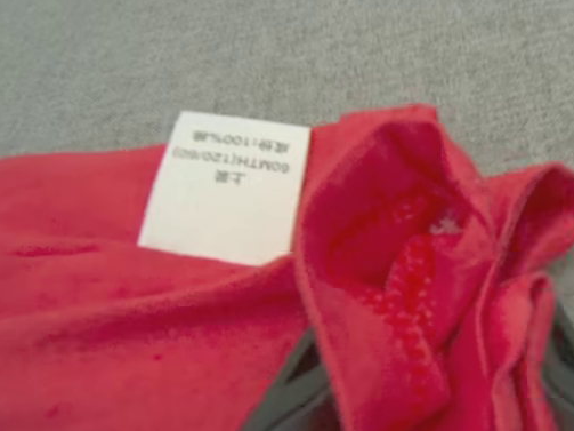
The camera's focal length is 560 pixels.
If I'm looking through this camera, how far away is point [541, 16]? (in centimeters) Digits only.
13.0
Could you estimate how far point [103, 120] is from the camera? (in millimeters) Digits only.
173
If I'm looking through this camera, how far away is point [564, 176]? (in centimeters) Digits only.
9.0
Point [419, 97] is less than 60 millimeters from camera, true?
no
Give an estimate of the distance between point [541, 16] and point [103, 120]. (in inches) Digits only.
4.7
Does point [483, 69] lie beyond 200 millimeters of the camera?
no
